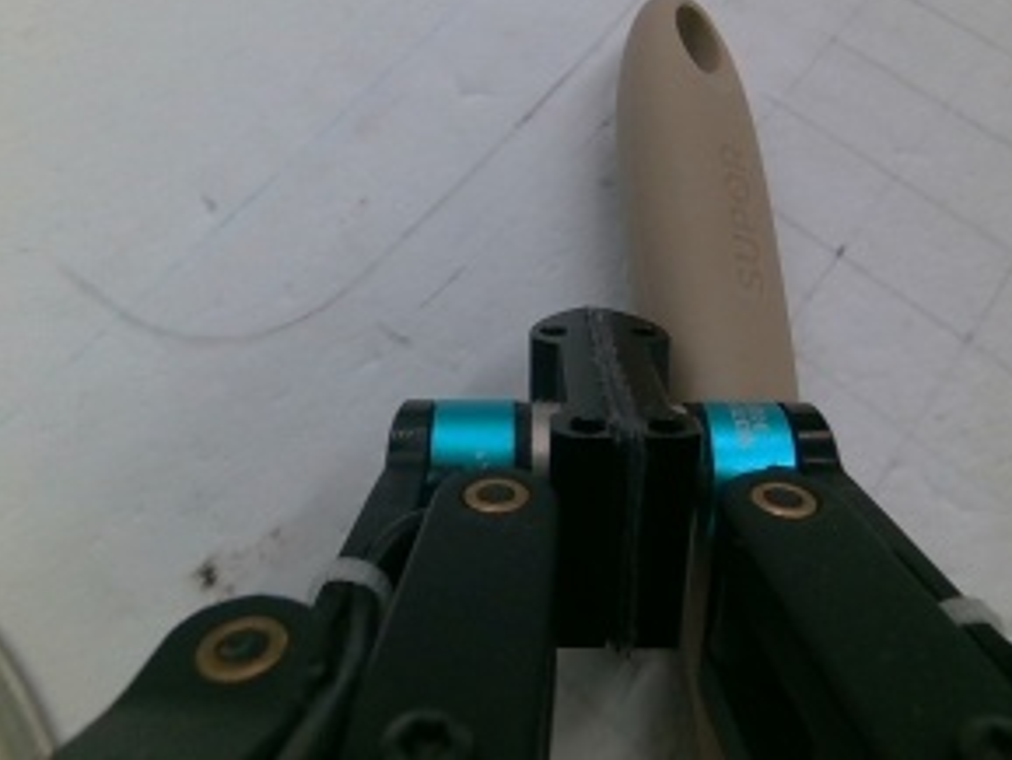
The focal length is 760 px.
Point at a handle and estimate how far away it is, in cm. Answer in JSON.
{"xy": [705, 264], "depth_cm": 9.2}
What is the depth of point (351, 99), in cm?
13.3
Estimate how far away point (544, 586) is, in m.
0.06
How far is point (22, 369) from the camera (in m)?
0.11
